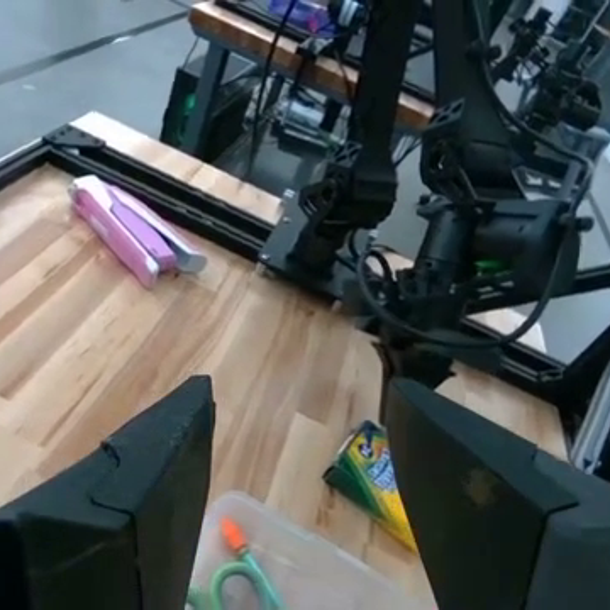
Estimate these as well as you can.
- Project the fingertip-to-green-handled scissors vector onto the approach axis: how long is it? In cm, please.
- 21.2 cm.
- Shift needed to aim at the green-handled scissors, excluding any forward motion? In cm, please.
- Move 1.8 cm left and 25.9 cm down.
